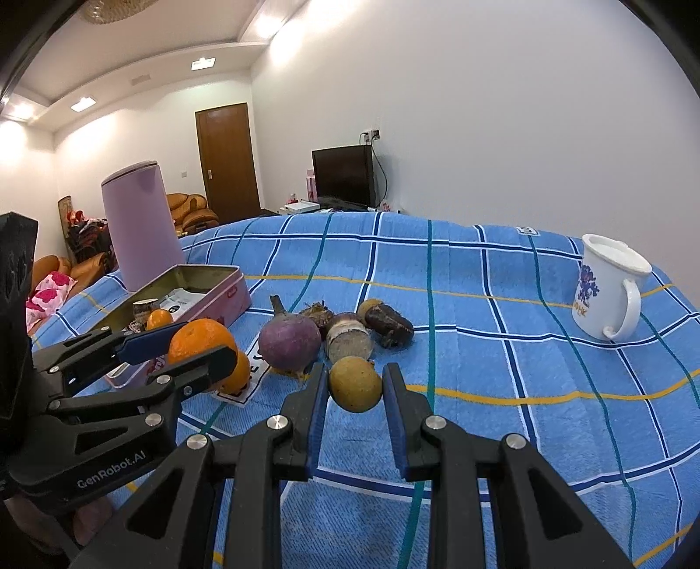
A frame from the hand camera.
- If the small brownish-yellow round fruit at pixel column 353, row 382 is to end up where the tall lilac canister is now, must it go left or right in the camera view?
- left
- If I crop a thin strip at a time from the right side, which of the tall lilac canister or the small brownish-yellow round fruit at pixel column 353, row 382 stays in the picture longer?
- the tall lilac canister
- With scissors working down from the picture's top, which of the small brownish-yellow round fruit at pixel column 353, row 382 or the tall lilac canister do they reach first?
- the tall lilac canister
